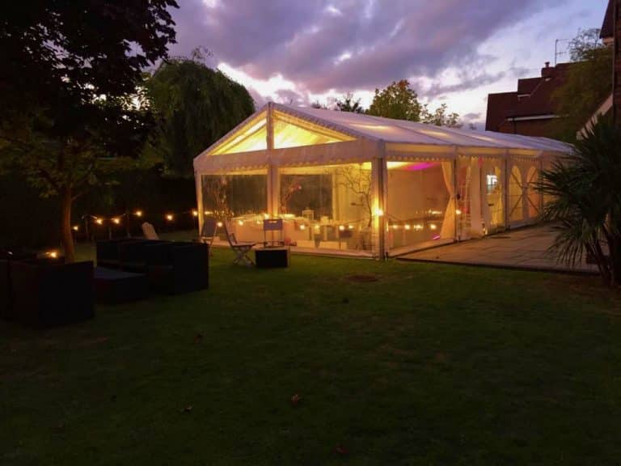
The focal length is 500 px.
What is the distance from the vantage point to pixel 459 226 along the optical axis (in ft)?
38.4

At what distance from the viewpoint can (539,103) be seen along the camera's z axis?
1235 inches

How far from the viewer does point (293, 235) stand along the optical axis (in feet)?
37.7

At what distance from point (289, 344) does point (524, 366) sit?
79.0 inches

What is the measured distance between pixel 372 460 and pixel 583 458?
1087 mm

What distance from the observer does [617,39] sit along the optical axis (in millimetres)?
8312

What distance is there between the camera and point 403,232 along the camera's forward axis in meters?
10.9

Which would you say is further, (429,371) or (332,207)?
(332,207)

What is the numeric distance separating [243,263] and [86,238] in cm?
692

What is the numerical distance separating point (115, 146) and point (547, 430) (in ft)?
19.9

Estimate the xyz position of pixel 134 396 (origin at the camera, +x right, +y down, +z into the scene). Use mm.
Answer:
(-1250, 1158, 3576)

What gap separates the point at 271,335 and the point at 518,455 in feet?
9.02

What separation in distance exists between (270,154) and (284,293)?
202 inches

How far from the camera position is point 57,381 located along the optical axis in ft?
12.9

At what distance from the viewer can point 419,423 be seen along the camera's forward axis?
120 inches

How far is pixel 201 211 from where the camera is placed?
43.1ft

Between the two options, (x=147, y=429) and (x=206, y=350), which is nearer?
(x=147, y=429)

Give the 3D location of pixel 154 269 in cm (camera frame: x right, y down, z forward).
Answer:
(-221, 52, 712)

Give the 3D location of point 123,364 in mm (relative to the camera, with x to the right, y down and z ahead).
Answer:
(-1584, 1112, 4258)

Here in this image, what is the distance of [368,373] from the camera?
3.89m

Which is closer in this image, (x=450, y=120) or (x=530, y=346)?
(x=530, y=346)

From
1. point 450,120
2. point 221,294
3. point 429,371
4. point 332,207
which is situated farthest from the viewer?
point 450,120

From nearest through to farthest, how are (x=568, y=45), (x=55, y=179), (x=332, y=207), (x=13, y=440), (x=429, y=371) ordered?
(x=13, y=440) → (x=429, y=371) → (x=55, y=179) → (x=332, y=207) → (x=568, y=45)
